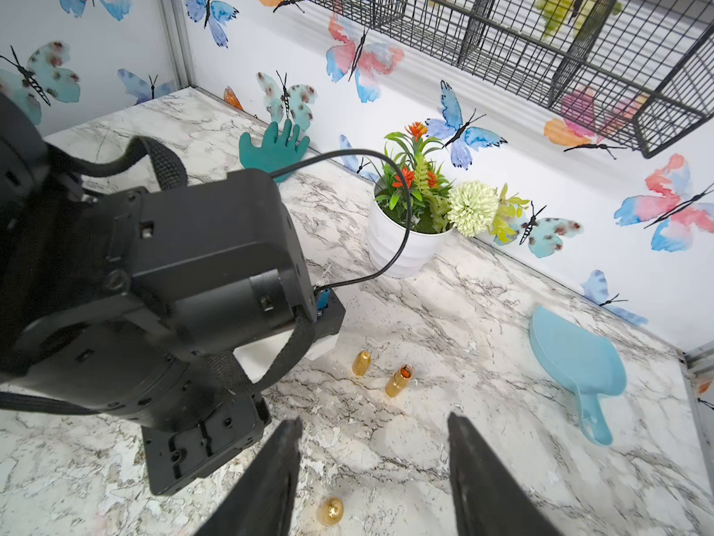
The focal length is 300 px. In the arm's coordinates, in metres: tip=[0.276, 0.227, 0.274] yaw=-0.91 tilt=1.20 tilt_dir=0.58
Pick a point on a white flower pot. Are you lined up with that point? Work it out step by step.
White flower pot: at (386, 233)
Going straight down, the gripper lands at: (307, 514)
Offset right in the picture ≈ 0.059 m
Offset up in the picture ≈ 0.275 m
Picture right, in the arm's axes = (cos(yaw), sin(yaw)) = (cos(-0.91), sin(-0.91)) = (0.614, -0.790)
Picture up, in the arm's axes = (-sin(yaw), cos(yaw)) = (0.790, 0.614)
Move = offset right · picture right + offset up · picture up = 0.059 · (0.614, -0.790) + 0.275 · (0.790, 0.614) = (0.253, 0.122) m
Goal = tip + move = (0.276, 0.227) + (0.253, 0.122) = (0.529, 0.349) m
Length of the move = √(0.253² + 0.122²) = 0.281 m
Lined up (within 0.02 m)? 0.281 ≥ 0.02, so no
